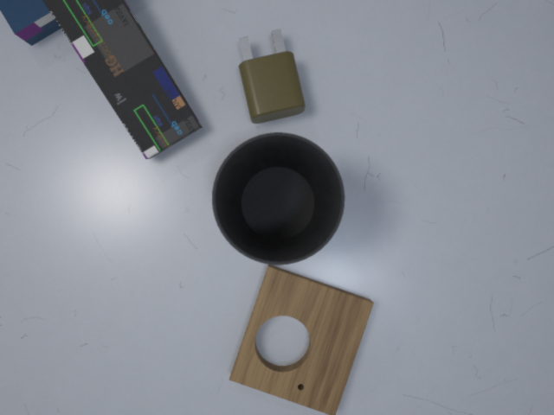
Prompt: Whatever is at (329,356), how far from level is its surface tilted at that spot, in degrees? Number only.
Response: 0

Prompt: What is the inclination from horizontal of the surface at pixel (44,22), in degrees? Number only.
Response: 90

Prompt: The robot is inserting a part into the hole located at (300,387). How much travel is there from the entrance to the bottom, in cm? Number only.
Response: 0.7

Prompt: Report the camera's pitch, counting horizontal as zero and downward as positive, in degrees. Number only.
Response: 89

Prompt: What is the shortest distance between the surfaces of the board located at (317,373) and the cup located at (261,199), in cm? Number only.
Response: 1.5

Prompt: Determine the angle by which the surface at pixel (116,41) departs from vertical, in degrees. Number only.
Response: 80

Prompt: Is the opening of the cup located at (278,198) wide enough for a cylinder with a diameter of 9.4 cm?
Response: no

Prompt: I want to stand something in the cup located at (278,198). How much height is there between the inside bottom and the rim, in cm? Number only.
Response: 8.7

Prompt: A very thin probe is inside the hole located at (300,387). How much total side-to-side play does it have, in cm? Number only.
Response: 0.4

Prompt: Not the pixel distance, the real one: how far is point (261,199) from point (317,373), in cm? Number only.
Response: 12.0

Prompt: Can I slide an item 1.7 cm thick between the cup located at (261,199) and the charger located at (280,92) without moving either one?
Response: yes

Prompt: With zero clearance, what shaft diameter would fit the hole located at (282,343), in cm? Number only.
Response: 3.7

